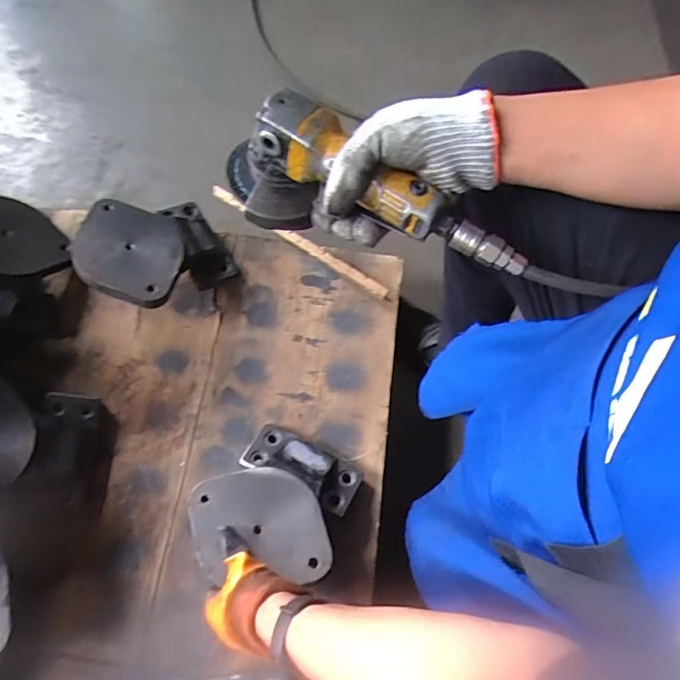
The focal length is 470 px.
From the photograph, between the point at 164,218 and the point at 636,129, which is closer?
the point at 636,129

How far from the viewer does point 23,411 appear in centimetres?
58.1

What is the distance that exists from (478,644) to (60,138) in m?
1.21

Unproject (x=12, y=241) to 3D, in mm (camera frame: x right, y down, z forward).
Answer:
(-456, -137, 667)

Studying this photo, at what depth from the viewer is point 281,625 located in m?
0.38

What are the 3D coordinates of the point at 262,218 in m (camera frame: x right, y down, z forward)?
(-0.069, -0.109, 0.426)

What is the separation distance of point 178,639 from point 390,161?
0.58 m

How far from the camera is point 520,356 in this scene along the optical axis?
45.2cm

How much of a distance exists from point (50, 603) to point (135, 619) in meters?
0.10

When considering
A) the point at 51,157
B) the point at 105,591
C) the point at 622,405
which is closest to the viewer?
the point at 622,405

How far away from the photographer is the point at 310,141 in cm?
37.2

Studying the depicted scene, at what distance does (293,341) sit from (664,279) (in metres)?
0.50

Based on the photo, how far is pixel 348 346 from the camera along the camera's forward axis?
699mm

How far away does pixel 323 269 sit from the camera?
28.94 inches

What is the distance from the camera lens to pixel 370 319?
0.71 m

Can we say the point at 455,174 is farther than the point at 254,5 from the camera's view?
No

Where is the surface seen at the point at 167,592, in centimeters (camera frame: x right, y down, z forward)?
(-21.5, 31.6, 58.8)

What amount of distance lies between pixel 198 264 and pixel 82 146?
567 mm

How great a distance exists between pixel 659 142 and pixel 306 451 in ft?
1.54

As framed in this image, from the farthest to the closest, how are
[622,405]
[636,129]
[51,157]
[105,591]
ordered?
[51,157] > [105,591] > [636,129] > [622,405]

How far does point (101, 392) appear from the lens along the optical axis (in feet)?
2.12

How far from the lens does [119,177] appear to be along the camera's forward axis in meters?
1.00

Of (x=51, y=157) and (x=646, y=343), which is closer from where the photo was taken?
(x=646, y=343)
